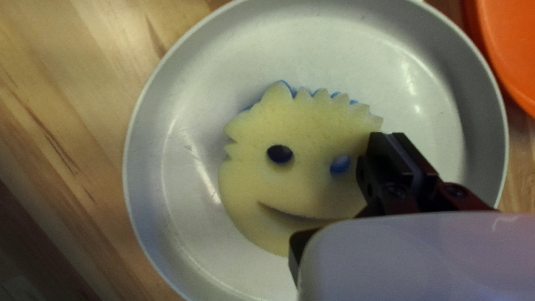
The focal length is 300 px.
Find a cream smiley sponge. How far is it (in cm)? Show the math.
Location: (290, 191)
Opposite edges: (276, 254), (309, 93)
Size in the image = √((309 − 276)² + (254 − 93)²) = 164 px
Actual size ≈ 9.7 cm
Distance = focal length × actual size ÷ size in the image = 300 × 9.7 ÷ 164 = 17.7 cm
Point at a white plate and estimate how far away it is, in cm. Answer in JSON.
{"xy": [379, 50], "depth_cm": 19.0}
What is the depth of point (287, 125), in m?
0.156
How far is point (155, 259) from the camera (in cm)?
19.8
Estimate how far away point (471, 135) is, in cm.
20.6
